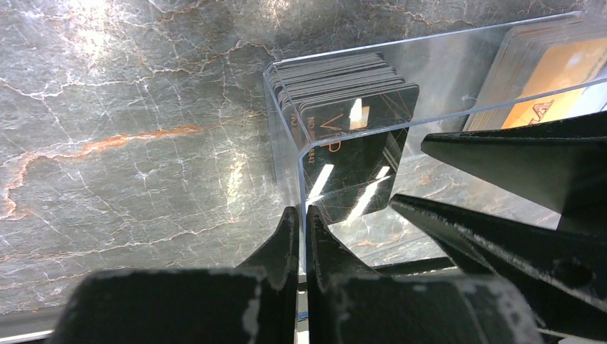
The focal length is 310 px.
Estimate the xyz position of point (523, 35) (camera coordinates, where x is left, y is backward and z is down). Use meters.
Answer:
(-0.115, -0.164, -0.074)

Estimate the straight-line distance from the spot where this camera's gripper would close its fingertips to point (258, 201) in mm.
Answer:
69

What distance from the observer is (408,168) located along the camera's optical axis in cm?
23.9

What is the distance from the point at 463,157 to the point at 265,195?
0.12m

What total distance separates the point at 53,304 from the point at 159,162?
152mm

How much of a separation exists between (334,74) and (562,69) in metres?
0.13

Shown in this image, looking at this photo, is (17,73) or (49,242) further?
(49,242)

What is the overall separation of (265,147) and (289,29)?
0.07 m

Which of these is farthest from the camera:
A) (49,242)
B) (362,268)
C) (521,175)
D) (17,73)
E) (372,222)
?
(372,222)

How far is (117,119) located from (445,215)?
15.1 centimetres

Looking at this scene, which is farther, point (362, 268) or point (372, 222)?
point (372, 222)

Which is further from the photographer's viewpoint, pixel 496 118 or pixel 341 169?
pixel 496 118

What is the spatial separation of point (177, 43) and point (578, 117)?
164mm

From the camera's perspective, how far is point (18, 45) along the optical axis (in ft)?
0.36

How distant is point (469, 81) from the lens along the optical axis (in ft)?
0.63

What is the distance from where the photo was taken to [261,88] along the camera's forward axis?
5.94 inches

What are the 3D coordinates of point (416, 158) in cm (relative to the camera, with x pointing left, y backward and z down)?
(-8.2, -23.4, -1.1)

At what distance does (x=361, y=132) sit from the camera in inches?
4.99

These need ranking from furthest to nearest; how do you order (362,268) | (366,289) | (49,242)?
1. (49,242)
2. (362,268)
3. (366,289)

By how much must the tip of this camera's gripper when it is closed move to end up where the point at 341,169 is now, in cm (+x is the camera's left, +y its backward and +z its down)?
(-1.8, -0.1, -2.0)

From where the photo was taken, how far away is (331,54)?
5.75 inches

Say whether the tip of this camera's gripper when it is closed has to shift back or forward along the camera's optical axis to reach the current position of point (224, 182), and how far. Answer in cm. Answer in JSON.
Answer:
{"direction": "forward", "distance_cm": 3.8}

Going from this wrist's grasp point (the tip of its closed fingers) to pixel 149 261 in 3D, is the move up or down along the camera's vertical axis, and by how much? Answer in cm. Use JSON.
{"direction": "down", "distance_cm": 4.5}

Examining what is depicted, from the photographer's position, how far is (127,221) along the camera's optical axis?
0.605ft

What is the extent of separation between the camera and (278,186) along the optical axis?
8.08 inches

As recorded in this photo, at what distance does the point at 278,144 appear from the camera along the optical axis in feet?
0.58

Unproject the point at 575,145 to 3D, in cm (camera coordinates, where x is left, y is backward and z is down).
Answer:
(-10.2, -11.7, -1.1)
